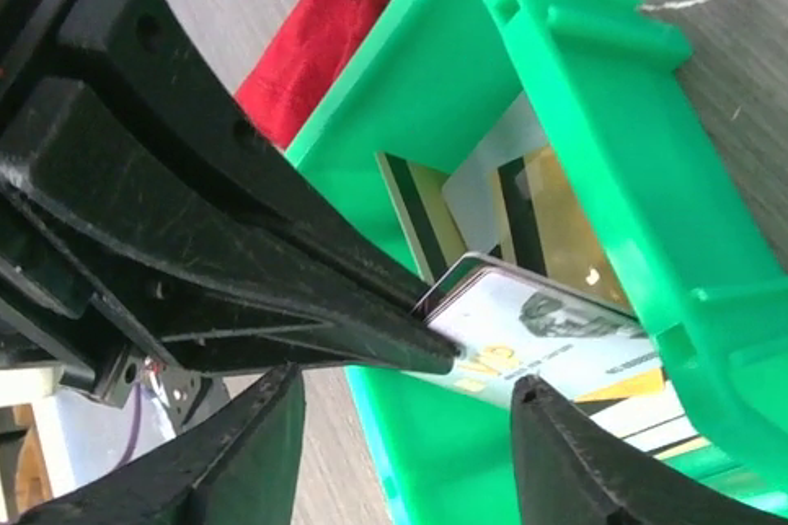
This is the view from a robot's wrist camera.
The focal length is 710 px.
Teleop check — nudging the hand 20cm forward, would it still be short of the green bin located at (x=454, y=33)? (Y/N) N
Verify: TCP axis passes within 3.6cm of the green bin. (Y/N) Y
